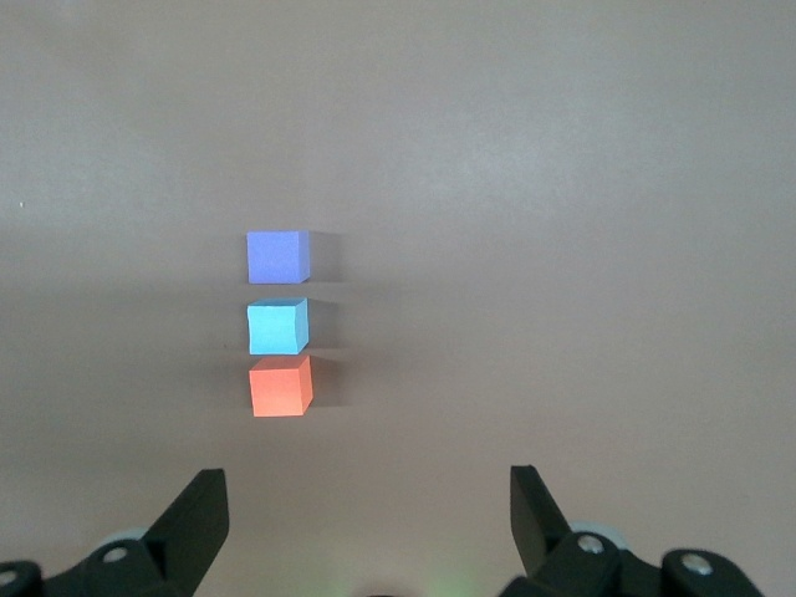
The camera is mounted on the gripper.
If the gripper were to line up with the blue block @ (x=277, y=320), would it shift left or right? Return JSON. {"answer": "left"}
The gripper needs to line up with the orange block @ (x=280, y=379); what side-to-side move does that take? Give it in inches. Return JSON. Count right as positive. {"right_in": -5.2}
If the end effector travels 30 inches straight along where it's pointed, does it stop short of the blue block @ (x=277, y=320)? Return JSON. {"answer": false}
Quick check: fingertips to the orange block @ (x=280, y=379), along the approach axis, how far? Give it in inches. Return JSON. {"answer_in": 16.5}
